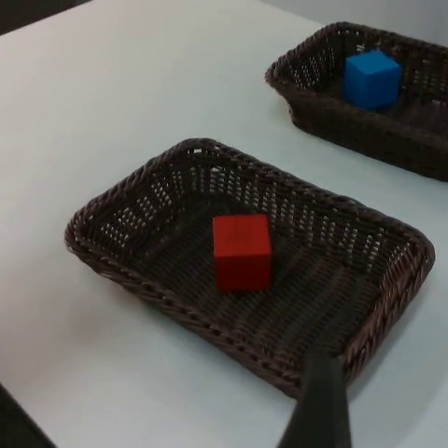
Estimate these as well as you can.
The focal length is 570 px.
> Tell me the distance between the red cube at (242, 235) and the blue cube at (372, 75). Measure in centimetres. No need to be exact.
Just about 30 cm.
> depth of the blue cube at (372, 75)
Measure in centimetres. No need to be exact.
It's 68 cm away.
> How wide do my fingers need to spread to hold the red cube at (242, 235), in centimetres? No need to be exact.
It's about 5 cm across.
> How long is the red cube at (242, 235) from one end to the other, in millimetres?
Somewhere around 68 mm.
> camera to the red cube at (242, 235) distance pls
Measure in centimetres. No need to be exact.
The depth is 50 cm.
